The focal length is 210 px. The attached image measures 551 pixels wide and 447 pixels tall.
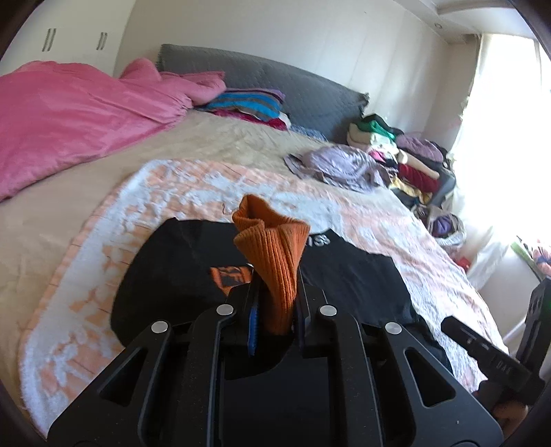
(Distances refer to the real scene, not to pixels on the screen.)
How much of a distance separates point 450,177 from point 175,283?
2.193 meters

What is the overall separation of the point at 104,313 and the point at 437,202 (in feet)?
7.259

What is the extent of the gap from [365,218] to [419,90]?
99.15 inches

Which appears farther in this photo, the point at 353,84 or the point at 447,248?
the point at 353,84

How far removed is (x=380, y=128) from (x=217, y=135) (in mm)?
1428

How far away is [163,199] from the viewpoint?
36.3cm

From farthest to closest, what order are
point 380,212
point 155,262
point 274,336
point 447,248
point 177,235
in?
point 447,248 → point 380,212 → point 177,235 → point 155,262 → point 274,336

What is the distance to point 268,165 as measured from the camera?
73.5cm

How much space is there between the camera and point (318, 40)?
158.5 centimetres

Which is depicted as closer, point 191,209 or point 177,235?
point 177,235

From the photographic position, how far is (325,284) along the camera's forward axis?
0.989 ft

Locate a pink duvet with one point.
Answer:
[69,117]

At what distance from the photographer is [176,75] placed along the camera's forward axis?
1488 mm

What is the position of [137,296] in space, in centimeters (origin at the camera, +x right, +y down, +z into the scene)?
(-14.0, 7.9, 17.3)

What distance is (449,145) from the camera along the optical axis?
152.2cm

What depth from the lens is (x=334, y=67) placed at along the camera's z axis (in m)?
1.755

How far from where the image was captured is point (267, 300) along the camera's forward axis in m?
0.089

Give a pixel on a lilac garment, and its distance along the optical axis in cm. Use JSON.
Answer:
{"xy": [341, 165], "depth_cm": 82.6}

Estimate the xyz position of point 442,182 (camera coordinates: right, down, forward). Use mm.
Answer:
(1552, -345, 1493)
